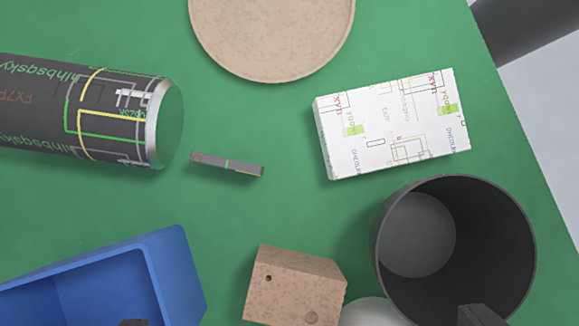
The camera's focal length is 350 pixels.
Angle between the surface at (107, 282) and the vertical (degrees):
90 deg
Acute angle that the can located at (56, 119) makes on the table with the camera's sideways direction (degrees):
9 deg
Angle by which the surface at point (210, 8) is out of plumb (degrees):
75 deg
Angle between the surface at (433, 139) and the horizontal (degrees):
0 deg
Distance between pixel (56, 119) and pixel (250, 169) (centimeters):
12.5 centimeters
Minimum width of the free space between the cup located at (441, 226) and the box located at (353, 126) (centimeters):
1.5 centimeters
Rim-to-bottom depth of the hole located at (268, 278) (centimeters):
0.7 centimeters
